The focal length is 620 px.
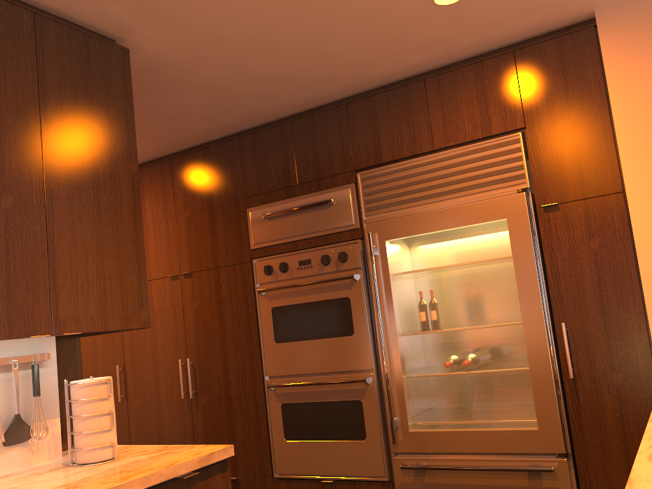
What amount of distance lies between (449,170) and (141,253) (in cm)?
160

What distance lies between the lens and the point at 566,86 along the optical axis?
2941mm

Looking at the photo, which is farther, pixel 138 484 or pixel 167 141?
pixel 167 141

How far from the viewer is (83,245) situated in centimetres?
228

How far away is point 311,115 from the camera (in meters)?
3.67

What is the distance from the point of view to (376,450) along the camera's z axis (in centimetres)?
332

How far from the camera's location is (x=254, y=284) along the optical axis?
383cm

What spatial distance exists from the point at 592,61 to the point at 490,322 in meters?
1.32

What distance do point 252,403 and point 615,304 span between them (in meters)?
2.12

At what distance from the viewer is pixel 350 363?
135 inches

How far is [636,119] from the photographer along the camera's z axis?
274cm

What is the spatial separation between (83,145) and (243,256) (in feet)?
5.35

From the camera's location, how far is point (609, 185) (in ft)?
9.25

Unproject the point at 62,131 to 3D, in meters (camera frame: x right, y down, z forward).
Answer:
(-0.96, -0.41, 2.28)

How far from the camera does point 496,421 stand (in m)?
3.02

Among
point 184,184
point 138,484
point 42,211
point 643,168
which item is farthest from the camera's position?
point 184,184

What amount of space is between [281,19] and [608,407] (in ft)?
7.28

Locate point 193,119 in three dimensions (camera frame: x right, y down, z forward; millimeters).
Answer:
(-779, -737, 3673)

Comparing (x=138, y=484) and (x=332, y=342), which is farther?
(x=332, y=342)

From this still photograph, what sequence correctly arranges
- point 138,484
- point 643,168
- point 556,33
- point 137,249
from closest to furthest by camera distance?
1. point 138,484
2. point 137,249
3. point 643,168
4. point 556,33

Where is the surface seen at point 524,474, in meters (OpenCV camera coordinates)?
(0.94, 1.08, 2.92)

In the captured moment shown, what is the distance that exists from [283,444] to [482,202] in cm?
180

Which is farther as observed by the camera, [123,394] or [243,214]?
[123,394]
